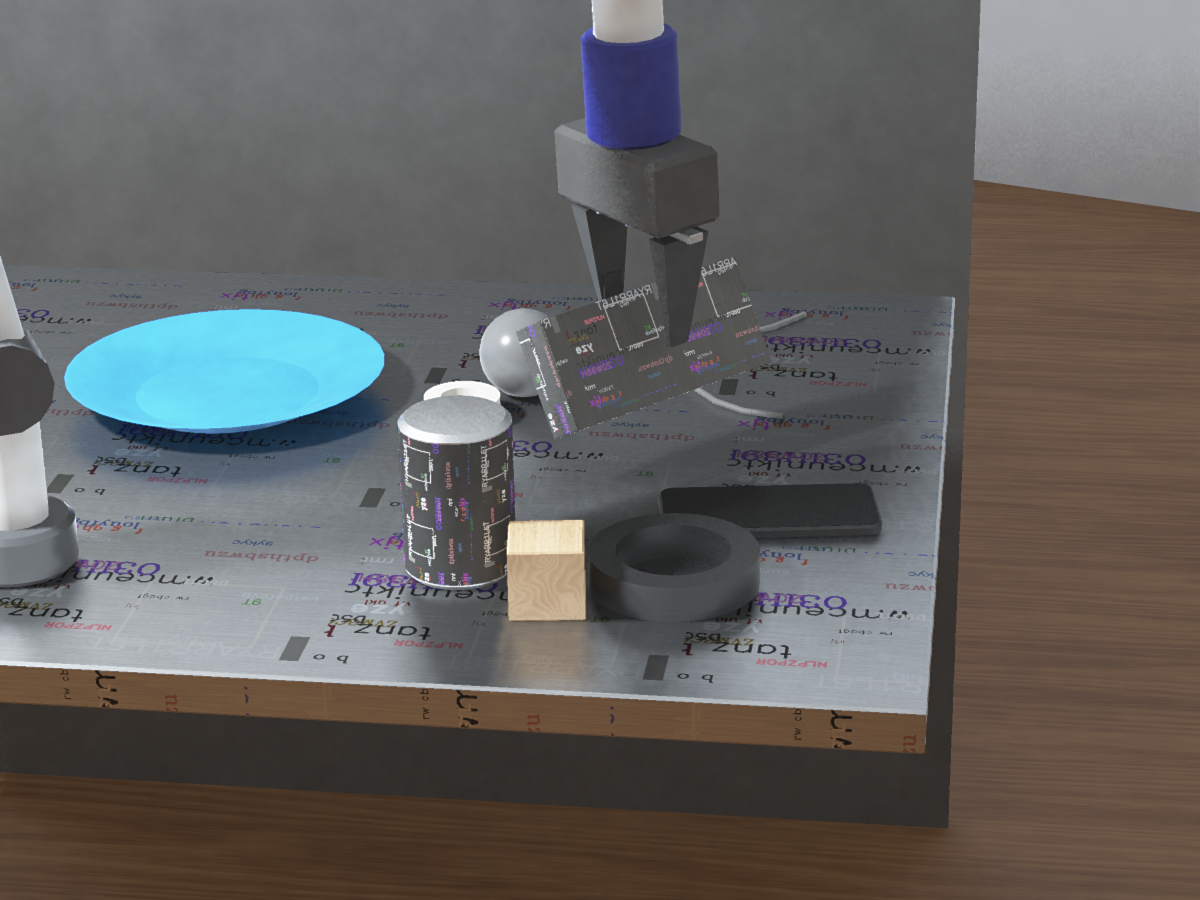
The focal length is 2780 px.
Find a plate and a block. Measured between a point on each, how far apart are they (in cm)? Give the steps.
Plate: pixel (224, 370), depth ~ 215.6 cm
Block: pixel (546, 570), depth ~ 175.1 cm
Gap in the image plane ~ 29.2 cm
Depth gap = 215.6 - 175.1 = 40.5 cm
Distance = sqrt(gap in the image plane**2 + depth gap**2) = sqrt(29.2**2 + 40.5**2) = 49.9 cm
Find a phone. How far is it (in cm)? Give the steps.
Location: (783, 508)
Edge pixels: (685, 513), (878, 509)
Apparent span = sqrt((878 - 685)**2 + (513 - 509)**2) = 193 px
Physical span ~ 13.2 cm
Depth = focal length * physical span / apparent span = 2780 * 13.2 / 193 = 190.1 cm
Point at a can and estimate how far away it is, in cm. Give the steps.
Location: (456, 490)
Edge pixels: (453, 395), (462, 589)
Apparent span = sqrt((462 - 453)**2 + (589 - 395)**2) = 194 px
Physical span ~ 12.7 cm
Depth = focal length * physical span / apparent span = 2780 * 12.7 / 194 = 182.0 cm
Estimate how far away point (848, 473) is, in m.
1.968
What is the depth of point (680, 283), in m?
1.907
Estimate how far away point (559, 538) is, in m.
1.765
